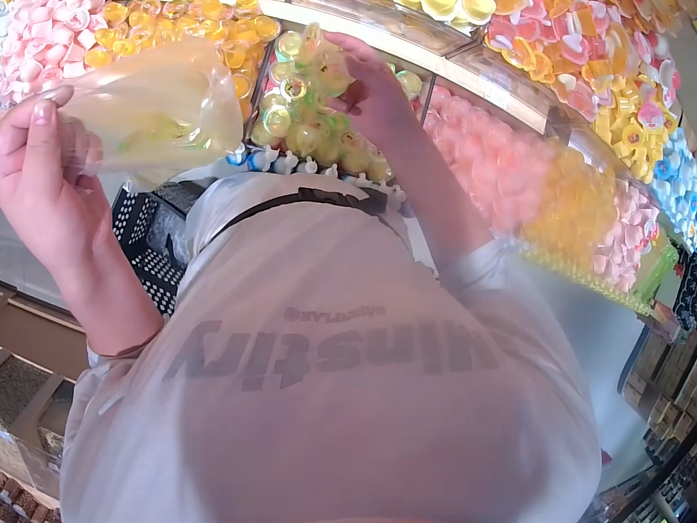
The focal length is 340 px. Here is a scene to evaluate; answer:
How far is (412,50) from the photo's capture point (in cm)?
55.5

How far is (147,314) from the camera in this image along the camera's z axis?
301mm

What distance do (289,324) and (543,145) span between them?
0.671 meters

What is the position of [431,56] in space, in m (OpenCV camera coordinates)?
(0.178, -0.391, 0.562)

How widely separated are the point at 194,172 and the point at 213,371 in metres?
1.179

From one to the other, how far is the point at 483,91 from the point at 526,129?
146mm

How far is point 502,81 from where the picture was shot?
589 mm

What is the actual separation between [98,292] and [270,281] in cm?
14.4

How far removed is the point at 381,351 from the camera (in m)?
0.234

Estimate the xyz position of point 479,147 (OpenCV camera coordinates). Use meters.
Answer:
(0.249, -0.207, 0.574)

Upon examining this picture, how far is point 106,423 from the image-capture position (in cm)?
18.3

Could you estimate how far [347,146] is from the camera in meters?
0.602

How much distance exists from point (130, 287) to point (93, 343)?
0.086 metres

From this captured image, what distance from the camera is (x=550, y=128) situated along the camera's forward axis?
67.3 centimetres

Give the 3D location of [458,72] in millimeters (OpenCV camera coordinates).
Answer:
(233, -368, 575)

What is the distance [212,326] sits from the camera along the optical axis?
232 mm

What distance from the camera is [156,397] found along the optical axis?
19.2 centimetres
